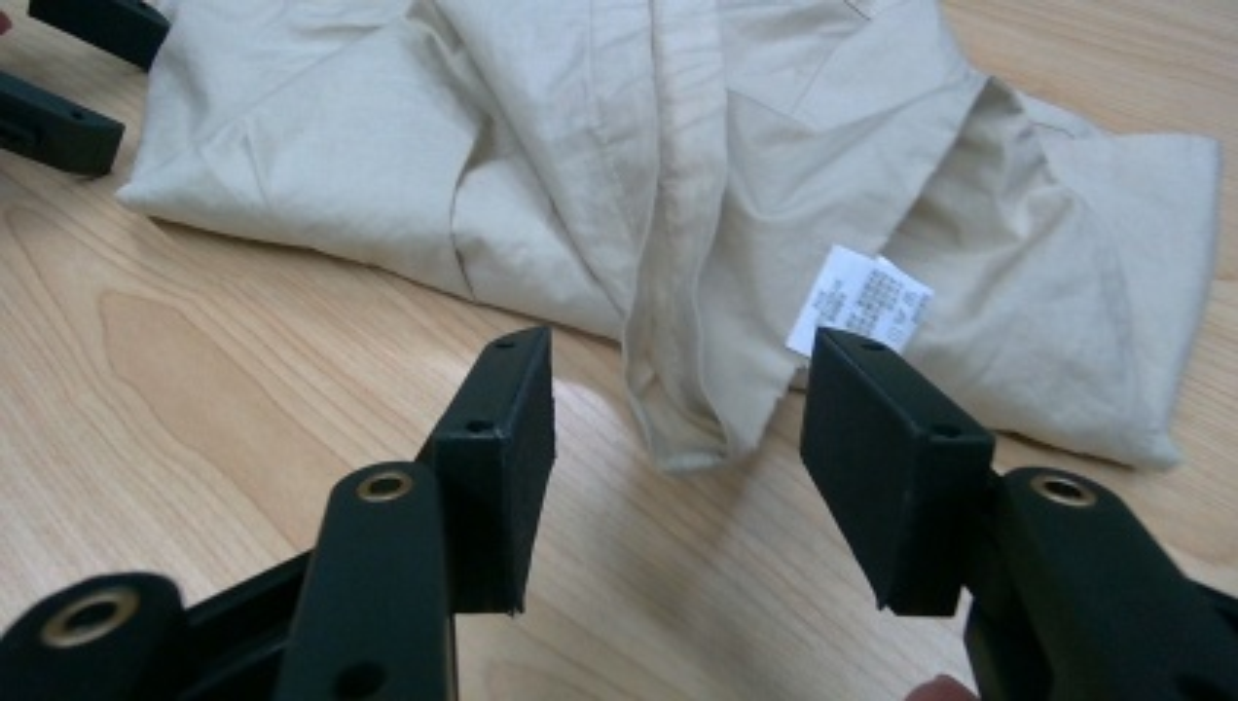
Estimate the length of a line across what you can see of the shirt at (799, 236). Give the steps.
Physical span ≈ 27.8 cm
Endpoints: (232, 236), (1213, 236)
Apparent span = 1213 − 232 = 981 px
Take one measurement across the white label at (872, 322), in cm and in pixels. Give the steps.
Physical span ≈ 2.4 cm
Endpoints: (809, 291), (909, 340)
Apparent span = √((909 − 809)² + (340 − 291)²) = 111 px
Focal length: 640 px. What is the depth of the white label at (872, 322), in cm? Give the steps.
Depth = focal length × physical span ÷ apparent span = 640 × 2.4 ÷ 111 = 13.8 cm
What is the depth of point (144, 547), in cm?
14.1
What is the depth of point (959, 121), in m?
0.148
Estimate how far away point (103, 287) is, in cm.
18.5
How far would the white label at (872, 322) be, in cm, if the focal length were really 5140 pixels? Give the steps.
Depth = focal length × physical span ÷ apparent span = 5140 × 2.4 ÷ 111 = 111.1 cm
